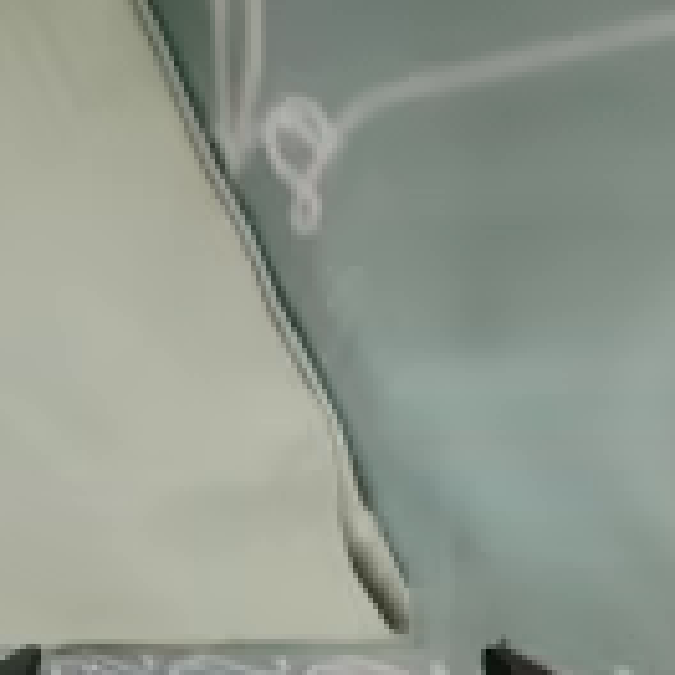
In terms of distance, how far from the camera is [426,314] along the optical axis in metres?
0.198

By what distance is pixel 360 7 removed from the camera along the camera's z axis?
174mm

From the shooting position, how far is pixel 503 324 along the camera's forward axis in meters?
0.194

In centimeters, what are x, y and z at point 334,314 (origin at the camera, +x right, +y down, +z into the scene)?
(-0.1, -0.4, 20.4)

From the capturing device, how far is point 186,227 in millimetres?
205

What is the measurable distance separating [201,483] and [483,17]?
112 millimetres

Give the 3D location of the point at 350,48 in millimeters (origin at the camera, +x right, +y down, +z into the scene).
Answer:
(2, -42, 178)

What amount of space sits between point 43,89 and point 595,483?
116mm

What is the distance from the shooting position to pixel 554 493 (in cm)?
20.9

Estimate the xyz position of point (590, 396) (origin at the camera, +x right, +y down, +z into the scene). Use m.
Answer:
(0.041, 0.010, 0.196)

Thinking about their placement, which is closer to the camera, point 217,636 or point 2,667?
point 2,667

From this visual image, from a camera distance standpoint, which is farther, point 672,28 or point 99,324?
point 99,324

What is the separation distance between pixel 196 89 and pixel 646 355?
8.3 cm

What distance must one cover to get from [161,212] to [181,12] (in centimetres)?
3.6

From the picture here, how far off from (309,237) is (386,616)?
0.289ft

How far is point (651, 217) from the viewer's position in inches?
6.94

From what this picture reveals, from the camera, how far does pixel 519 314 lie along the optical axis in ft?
0.631

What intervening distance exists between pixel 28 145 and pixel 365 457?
83mm

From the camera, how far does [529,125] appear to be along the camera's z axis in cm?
17.5

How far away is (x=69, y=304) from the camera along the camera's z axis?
0.224m
